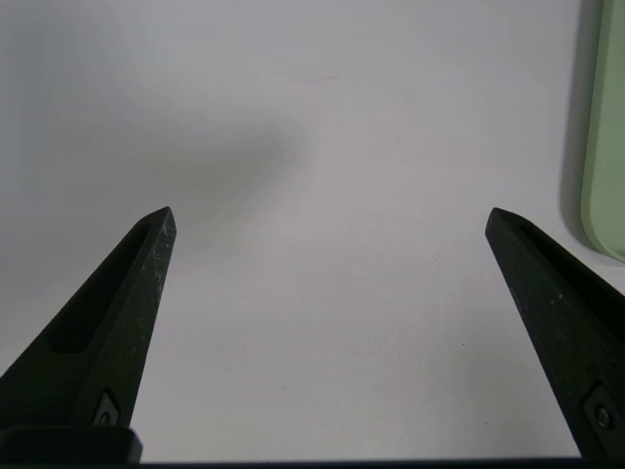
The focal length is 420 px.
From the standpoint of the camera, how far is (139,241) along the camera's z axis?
0.103m

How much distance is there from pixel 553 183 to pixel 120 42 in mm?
259

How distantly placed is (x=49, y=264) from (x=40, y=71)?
107 millimetres

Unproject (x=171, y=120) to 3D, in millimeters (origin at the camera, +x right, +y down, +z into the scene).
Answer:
(-79, -63, 231)

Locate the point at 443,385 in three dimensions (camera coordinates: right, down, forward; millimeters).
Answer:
(78, 90, 252)

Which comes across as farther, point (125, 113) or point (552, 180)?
point (552, 180)

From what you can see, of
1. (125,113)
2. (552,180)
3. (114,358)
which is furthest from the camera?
(552,180)

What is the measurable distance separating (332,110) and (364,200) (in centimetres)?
5.4

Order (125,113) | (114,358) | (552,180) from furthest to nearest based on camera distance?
(552,180) → (125,113) → (114,358)

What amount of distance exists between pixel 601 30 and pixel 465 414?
0.236 meters

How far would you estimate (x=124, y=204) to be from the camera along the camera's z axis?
0.759 feet

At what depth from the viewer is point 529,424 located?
0.257 meters

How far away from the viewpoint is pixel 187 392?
0.240m

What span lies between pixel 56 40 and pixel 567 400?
27.5 centimetres

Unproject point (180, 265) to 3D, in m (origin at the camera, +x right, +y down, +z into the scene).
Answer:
(-0.075, 0.018, 0.236)

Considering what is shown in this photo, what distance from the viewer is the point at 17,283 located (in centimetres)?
22.9

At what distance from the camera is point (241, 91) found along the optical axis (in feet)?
0.764

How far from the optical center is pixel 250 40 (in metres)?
0.232

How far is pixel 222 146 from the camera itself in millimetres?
234

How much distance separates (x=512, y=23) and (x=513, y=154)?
74 mm

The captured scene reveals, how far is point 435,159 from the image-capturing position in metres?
0.243

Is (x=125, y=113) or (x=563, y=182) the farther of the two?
(x=563, y=182)
